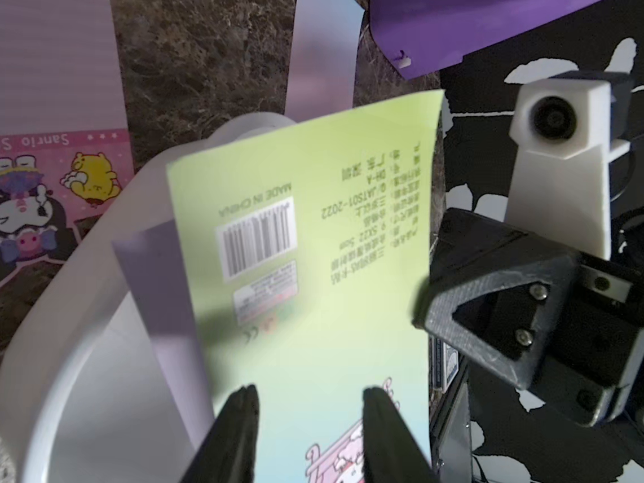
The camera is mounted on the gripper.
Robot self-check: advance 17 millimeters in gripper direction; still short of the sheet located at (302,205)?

yes

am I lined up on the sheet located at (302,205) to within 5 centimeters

yes

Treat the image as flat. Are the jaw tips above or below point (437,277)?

below

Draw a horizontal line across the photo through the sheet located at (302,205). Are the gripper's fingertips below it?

yes

